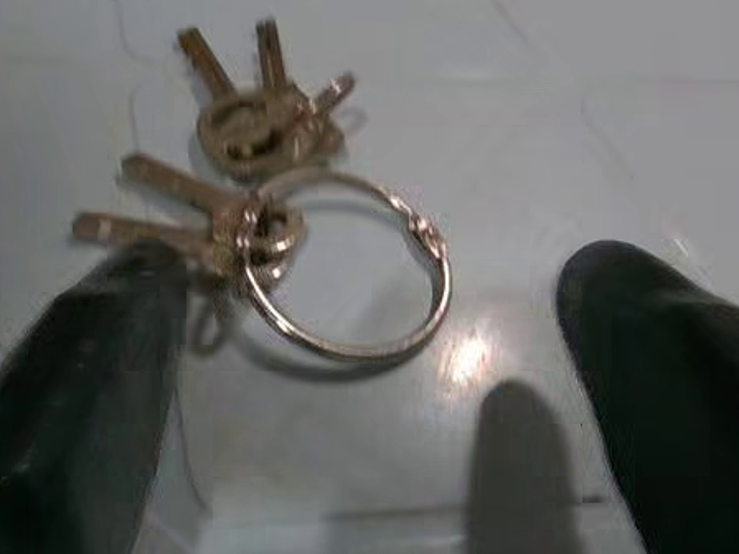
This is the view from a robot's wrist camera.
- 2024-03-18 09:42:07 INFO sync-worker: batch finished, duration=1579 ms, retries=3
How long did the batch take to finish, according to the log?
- The batch took 1579 ms to finish.
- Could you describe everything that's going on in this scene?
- A round metal ring with several small, brownish metal keys lies on a shiny, pale surface. Two dark gripper fingers reach in from the left and right edges. Light reflects off the surface near the ring, and a rounded shadow falls close to the right finger.
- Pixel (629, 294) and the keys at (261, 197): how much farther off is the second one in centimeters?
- about 4.0 cm
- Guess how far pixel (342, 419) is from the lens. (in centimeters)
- about 11.1 cm
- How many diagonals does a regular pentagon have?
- A regular pentagon has five diagonals.
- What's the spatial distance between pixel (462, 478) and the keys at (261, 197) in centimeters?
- about 6.2 cm
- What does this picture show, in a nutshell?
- It shows a bunch of small keys on a metal ring lying on a glossy, light surface between two dark gripper fingers.
